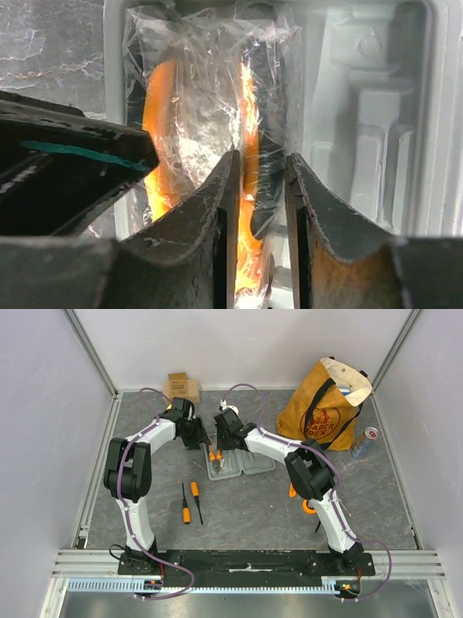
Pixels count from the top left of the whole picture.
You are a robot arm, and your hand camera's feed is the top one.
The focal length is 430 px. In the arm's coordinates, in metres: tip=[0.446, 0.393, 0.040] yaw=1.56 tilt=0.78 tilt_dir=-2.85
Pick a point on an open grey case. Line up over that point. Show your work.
Open grey case: pixel (379, 100)
Going straight down, the gripper lands at: (261, 162)
Offset right in the image ~ 0.039 m
Offset up in the image ~ 0.020 m
Image right, in the arm's axes = (cos(yaw), sin(yaw)) = (cos(1.56), sin(1.56)) = (0.011, 1.000)
Image up, in the arm's axes = (-sin(yaw), cos(yaw)) = (-1.000, 0.011)
Move = offset right * image right + offset up * image up = 0.039 * (0.011, 1.000) + 0.020 * (-1.000, 0.011) = (-0.020, 0.039) m
New position = tip + move = (0.446, 0.393) + (-0.020, 0.039) = (0.426, 0.432) m
Length of the move = sqrt((-0.020)**2 + 0.039**2) = 0.044 m
Lined up before moving (within 0.02 m)? 0.044 >= 0.02, so no
